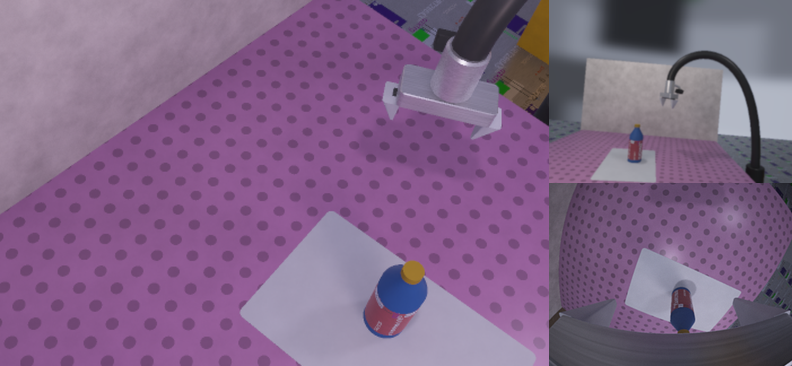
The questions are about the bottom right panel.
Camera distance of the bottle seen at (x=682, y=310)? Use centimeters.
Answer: 29.5 cm.
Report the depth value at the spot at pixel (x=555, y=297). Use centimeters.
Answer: 44.6 cm.
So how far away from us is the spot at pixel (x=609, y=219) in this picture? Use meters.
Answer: 0.321 m.
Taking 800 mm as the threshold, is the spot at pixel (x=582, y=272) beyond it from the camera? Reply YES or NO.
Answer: NO.
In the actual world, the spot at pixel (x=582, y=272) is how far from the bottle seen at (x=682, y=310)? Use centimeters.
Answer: 43.8 cm.
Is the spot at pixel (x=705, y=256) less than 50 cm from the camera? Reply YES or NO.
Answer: YES.
